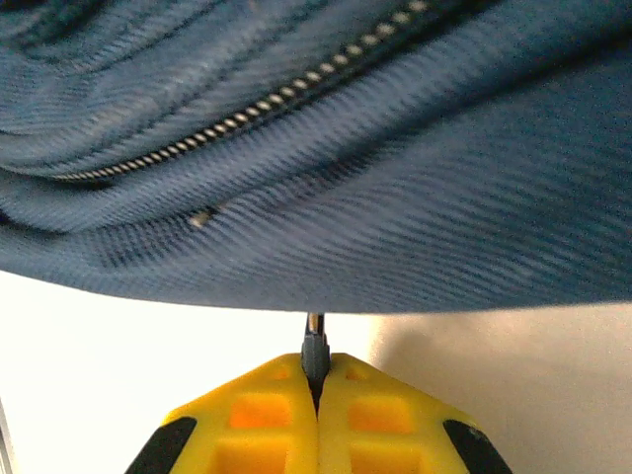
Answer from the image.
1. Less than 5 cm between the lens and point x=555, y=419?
no
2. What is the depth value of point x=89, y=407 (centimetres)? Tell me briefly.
About 17.6 cm.
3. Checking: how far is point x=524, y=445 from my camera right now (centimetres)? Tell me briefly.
8.4 cm or so.
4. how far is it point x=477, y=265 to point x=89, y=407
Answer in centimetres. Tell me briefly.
That's roughly 18.5 cm.
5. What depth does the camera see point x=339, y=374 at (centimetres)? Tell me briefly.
Somewhere near 8.1 cm.
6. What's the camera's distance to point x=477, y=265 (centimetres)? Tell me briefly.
It's 6.8 cm away.
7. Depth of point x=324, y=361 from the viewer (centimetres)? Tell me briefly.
Close to 8.2 cm.
